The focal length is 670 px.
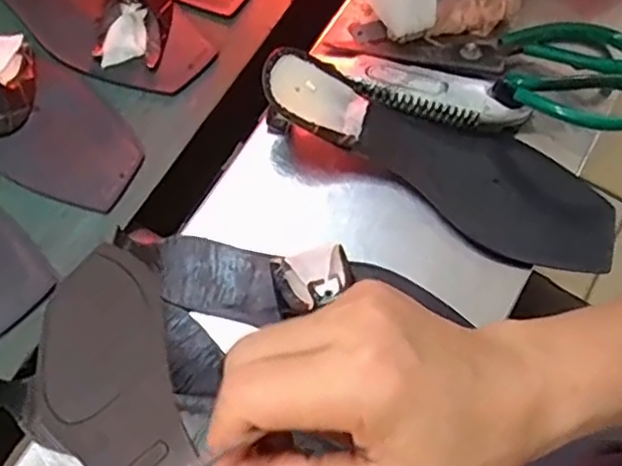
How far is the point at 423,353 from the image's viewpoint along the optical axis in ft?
0.72

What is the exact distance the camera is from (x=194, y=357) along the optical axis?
38.1cm

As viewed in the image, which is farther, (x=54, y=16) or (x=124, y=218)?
(x=54, y=16)

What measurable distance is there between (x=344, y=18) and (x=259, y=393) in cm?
33.8

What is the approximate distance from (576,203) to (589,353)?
187 mm

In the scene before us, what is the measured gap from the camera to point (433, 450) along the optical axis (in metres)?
0.22

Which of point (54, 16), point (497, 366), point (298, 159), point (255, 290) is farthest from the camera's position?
point (54, 16)

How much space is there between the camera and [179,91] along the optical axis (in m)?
0.47

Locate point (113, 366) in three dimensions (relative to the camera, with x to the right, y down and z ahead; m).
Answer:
(-0.084, 0.057, 0.286)

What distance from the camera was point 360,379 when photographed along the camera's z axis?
20.8cm

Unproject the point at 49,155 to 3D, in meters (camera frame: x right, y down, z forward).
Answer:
(-0.173, -0.052, 0.447)

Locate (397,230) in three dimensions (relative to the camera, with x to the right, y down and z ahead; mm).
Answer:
(54, -2, 417)

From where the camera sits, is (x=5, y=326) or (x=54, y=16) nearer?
(x=5, y=326)

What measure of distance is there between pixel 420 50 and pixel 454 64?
0.082 ft

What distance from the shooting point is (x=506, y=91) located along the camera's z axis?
434mm

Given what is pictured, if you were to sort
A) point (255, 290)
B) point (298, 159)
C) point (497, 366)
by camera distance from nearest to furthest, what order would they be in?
point (497, 366), point (255, 290), point (298, 159)

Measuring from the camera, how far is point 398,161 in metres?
0.42

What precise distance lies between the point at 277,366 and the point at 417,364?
0.148 ft

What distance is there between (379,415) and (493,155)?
27.3 centimetres

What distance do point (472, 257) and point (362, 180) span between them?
0.09m

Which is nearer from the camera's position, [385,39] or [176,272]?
[176,272]

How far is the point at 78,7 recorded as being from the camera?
49.1 centimetres

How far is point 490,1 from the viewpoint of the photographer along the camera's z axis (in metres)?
0.45
